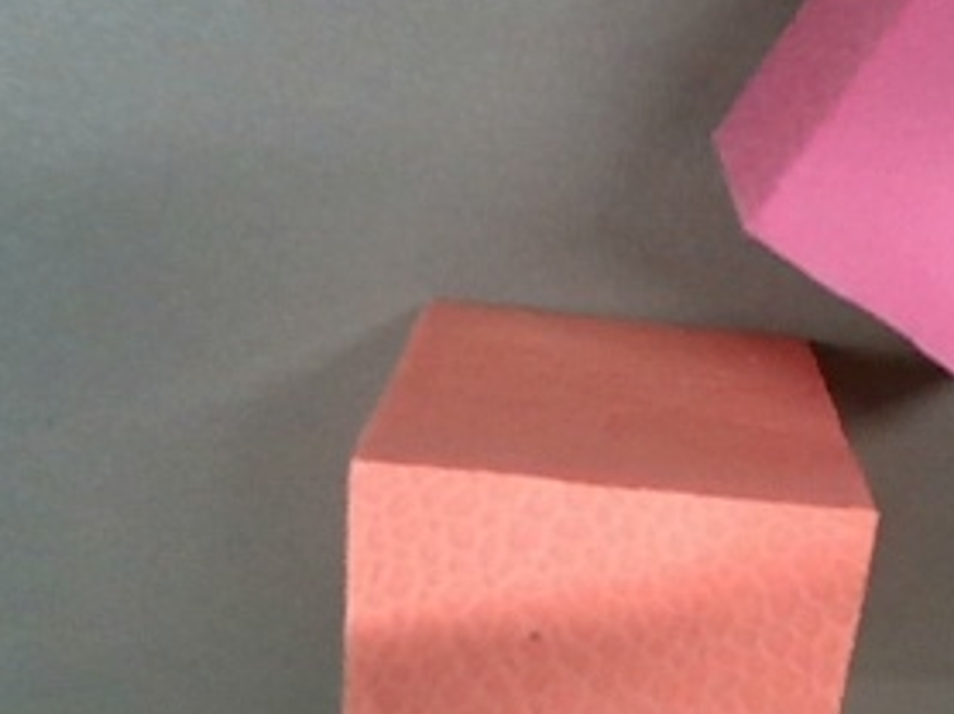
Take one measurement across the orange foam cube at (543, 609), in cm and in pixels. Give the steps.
Real size ≈ 5.8 cm
Edge pixels: (348, 592), (857, 638)
Size in pixels = √((857 - 348)² + (638 - 592)²) = 511 px
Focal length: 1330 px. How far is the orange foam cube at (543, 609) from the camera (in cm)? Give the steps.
Distance = focal length × real size / size in pixels = 1330 × 5.8 / 511 = 15.1 cm
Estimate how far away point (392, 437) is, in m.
0.153
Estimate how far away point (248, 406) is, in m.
0.210
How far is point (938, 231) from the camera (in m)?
0.140
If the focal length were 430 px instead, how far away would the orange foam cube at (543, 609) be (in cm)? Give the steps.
Distance = focal length × real size / size in pixels = 430 × 5.8 / 511 = 4.9 cm
